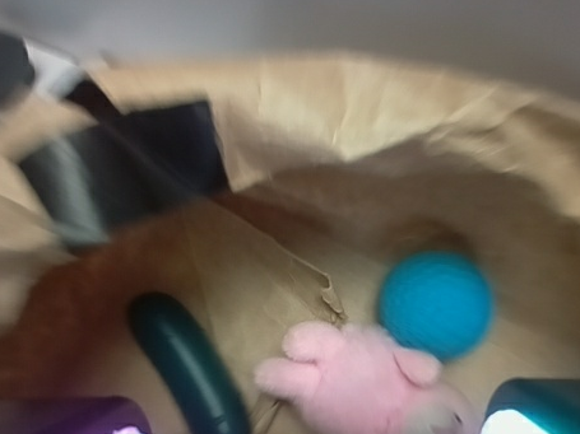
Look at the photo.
Measuring sideways from the plastic pickle, which edge of the frame, right or left, could a ruler reach only in the longest distance?
right
If the image were flipped horizontally, which would be further left, the plastic pickle or the pink plush bunny?
the pink plush bunny
With y measured upward from the image's bottom edge, which of the pink plush bunny or the blue ball comes first when sorting by y ascending?
the pink plush bunny
